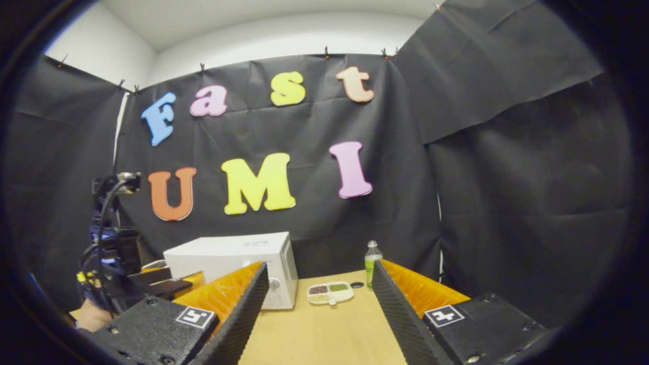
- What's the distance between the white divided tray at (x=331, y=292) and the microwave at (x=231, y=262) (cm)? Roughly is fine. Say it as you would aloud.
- thirty-eight centimetres
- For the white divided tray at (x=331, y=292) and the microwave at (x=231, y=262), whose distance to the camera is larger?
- the white divided tray
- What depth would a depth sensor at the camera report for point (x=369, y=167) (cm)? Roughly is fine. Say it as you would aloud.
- one hundred four centimetres
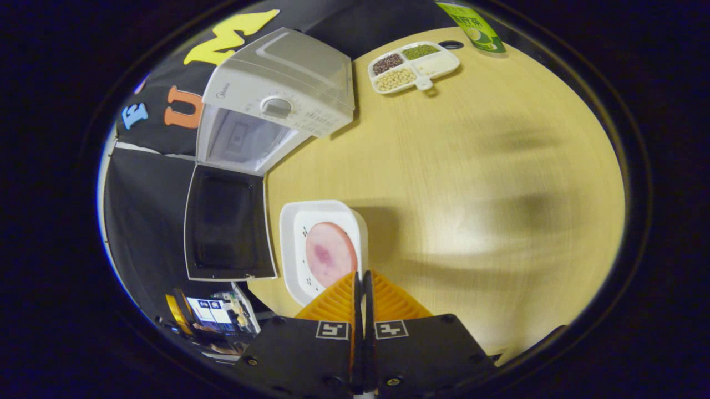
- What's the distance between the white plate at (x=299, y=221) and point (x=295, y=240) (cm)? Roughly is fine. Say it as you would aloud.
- four centimetres
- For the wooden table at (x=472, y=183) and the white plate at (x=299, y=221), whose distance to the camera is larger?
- the white plate
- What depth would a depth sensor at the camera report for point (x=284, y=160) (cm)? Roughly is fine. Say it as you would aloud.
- forty-four centimetres
